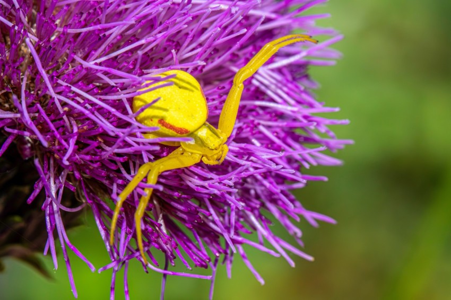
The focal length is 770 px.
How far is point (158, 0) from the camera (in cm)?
6.2
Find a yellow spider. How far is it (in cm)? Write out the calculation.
Pixel: (189, 123)
Opposite edges: (110, 243), (293, 34)
Size in the image = √((293 − 110)² + (243 − 34)²) = 278 px
Real size ≈ 2.2 cm
Distance from the camera = focal length × real size / size in the image = 770 × 2.2 / 278 = 6.1 cm
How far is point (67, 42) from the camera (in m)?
0.060
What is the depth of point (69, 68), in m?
0.062
